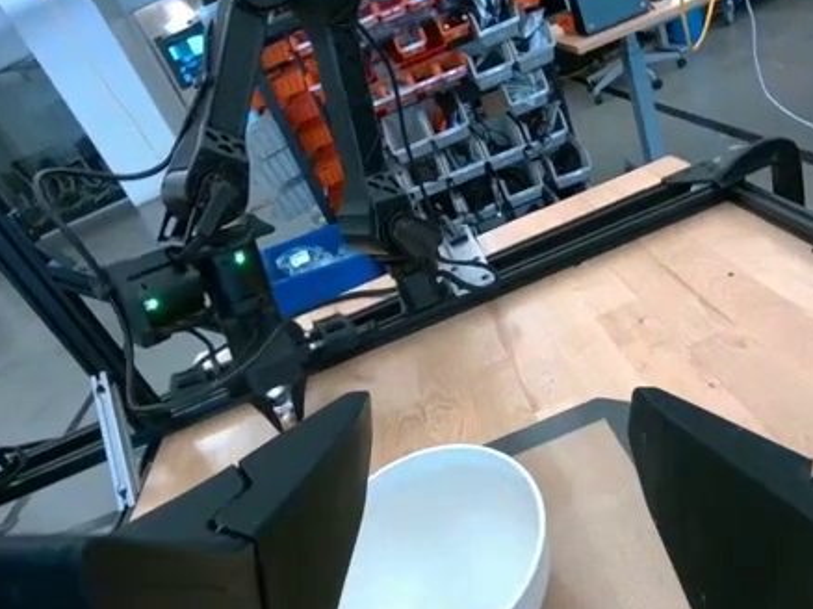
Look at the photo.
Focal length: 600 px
Input: Estimate the gripper-frame move that brings the fingertips to the white bowl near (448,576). A rough figure will do.
Output: Left 1 centimetre / down 26 centimetres / forward 22 centimetres.
